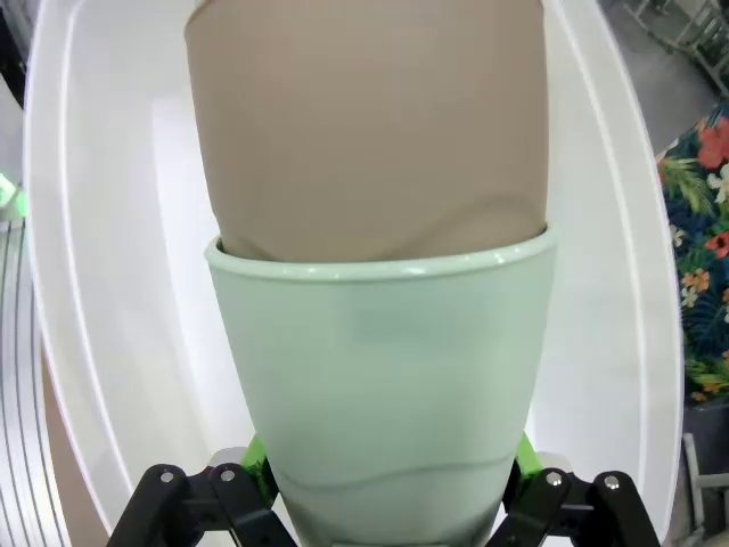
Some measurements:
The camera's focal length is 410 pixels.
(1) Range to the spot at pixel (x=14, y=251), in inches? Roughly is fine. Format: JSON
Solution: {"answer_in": 17}
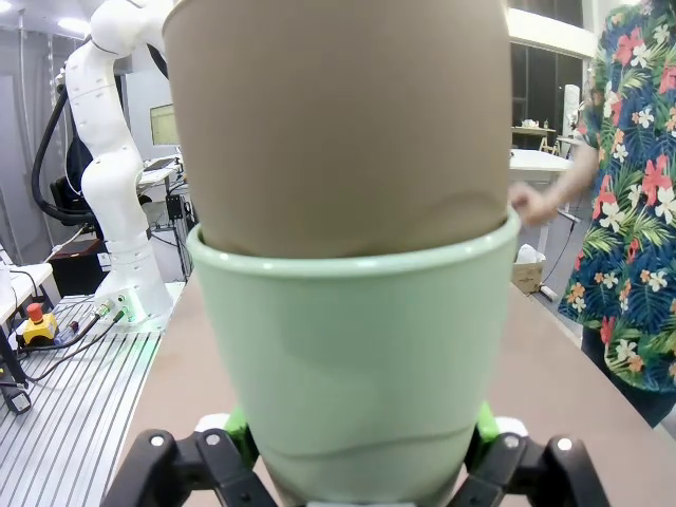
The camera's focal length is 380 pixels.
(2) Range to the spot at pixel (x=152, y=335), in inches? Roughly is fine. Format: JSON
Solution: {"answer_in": 31}
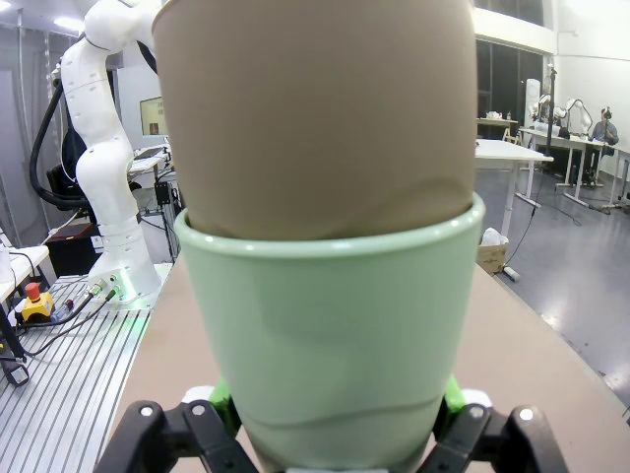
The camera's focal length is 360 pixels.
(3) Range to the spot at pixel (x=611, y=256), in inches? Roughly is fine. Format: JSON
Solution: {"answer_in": 94}
